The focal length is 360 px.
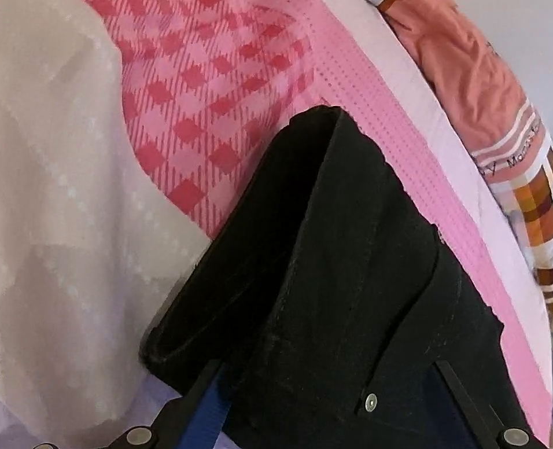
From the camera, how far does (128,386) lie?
0.367 feet

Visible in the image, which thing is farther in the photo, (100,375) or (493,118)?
(493,118)

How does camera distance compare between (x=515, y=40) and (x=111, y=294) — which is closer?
(x=111, y=294)

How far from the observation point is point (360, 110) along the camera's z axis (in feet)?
0.98

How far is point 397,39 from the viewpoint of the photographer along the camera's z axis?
446 millimetres

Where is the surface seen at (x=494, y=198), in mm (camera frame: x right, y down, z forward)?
(391, -58, 557)

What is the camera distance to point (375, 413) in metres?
0.14

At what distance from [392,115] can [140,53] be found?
0.883 feet

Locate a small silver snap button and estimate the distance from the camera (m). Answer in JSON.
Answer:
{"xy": [369, 402], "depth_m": 0.135}

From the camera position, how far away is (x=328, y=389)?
123 millimetres

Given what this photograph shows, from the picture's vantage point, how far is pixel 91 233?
0.345ft

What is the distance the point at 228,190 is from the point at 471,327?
153 millimetres

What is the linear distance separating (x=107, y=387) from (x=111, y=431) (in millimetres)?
16

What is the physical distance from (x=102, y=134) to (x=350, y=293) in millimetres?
113

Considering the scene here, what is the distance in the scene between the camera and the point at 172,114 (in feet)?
0.54

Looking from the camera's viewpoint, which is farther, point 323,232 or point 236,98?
point 236,98

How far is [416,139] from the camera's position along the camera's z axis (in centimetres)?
36.7

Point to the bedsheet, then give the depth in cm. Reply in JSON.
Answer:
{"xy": [36, 168], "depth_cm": 10.0}

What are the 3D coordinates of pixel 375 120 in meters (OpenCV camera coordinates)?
(0.089, -0.099, 0.313)
